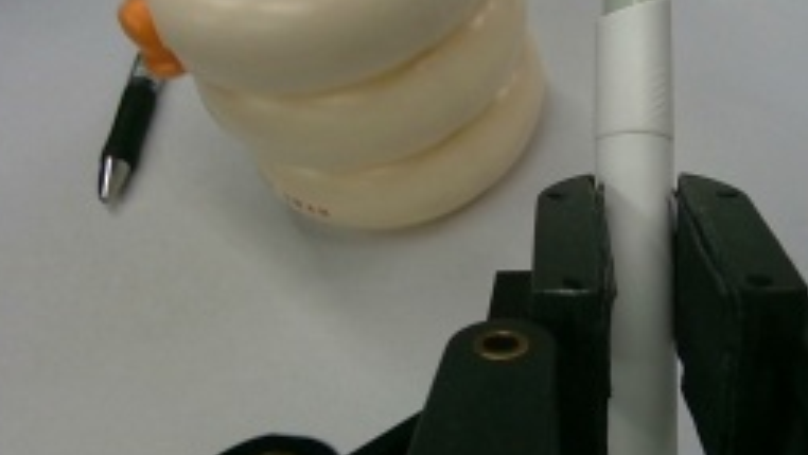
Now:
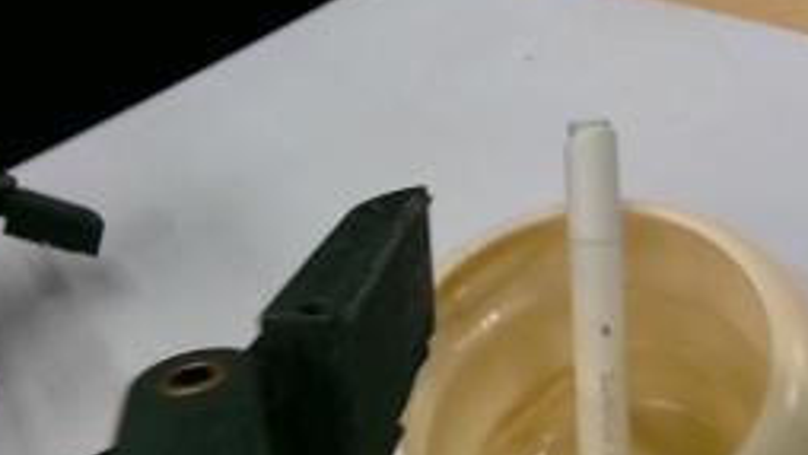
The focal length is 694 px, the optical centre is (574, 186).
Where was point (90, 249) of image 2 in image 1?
out of view
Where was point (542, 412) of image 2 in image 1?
hidden
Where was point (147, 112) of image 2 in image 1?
out of view
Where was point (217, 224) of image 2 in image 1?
out of view
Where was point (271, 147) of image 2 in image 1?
out of view
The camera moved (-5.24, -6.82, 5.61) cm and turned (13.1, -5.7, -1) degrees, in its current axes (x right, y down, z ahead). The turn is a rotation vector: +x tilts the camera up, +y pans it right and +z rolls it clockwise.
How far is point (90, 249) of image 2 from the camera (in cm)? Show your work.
Same point in image 1: out of view, so can't triangulate
Depth ≈ 33.2 cm
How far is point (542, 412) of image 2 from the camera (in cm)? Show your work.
Same point in image 1: hidden, so can't triangulate
Depth ≈ 21.6 cm
